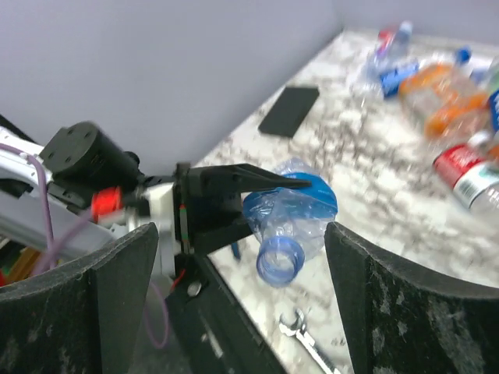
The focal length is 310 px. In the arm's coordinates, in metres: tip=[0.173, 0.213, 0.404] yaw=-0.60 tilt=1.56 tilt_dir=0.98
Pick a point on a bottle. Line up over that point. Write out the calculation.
Bottle: pixel (288, 220)
Where the gripper would land: (369, 364)
Gap right in the image ≈ -0.004 m
Gap up in the image ≈ 0.062 m
Image right, in the arm's axes = (cos(yaw), sin(yaw)) = (cos(-0.60), sin(-0.60)) = (0.825, -0.565)
Image up, in the arm's axes = (-sin(yaw), cos(yaw)) = (0.565, 0.825)
Move = gap right × image right + gap up × image up = -0.004 × (0.825, -0.565) + 0.062 × (0.565, 0.825) = (0.032, 0.053) m
Goal = tip + move = (0.173, 0.213) + (0.032, 0.053) = (0.205, 0.266) m
Length of the move = √(0.032² + 0.053²) = 0.062 m
Already lined up (within 0.02 m)? 0.062 ≥ 0.02, so no
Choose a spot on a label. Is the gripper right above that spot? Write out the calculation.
Label: pixel (463, 169)
Where the gripper would land: (369, 364)
Gap right in the image ≈ 0.205 m
Gap up in the image ≈ 0.231 m
Image right, in the arm's axes = (cos(yaw), sin(yaw)) = (cos(-0.60), sin(-0.60)) = (0.825, -0.565)
Image up, in the arm's axes = (-sin(yaw), cos(yaw)) = (0.565, 0.825)
Move = gap right × image right + gap up × image up = 0.205 × (0.825, -0.565) + 0.231 × (0.565, 0.825) = (0.300, 0.075) m
Goal = tip + move = (0.173, 0.213) + (0.300, 0.075) = (0.473, 0.288) m
Length of the move = √(0.300² + 0.075²) = 0.309 m
Lined up (within 0.02 m)? 0.309 ≥ 0.02, so no
